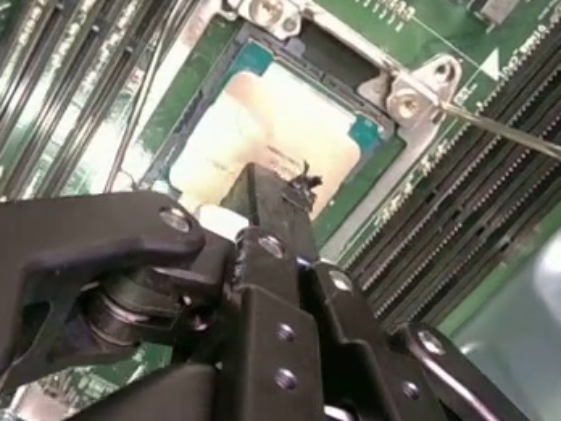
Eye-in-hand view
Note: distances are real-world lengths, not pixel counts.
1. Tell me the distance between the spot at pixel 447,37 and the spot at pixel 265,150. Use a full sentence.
The spot at pixel 447,37 and the spot at pixel 265,150 are 5.7 cm apart.
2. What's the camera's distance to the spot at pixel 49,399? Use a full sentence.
Along the camera's viewing axis, the spot at pixel 49,399 is 21.6 cm out.
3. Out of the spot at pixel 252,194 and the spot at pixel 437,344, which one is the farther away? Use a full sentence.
Given the spot at pixel 252,194 and the spot at pixel 437,344, the farther one from the lens is the spot at pixel 252,194.
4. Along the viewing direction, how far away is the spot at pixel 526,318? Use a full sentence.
The z-distance from the camera to the spot at pixel 526,318 is 20.0 cm.
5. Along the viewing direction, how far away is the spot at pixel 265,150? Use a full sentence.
The spot at pixel 265,150 has a depth from the camera of 17.7 cm.
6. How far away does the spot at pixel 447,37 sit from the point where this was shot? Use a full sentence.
The z-distance from the camera to the spot at pixel 447,37 is 17.7 cm.
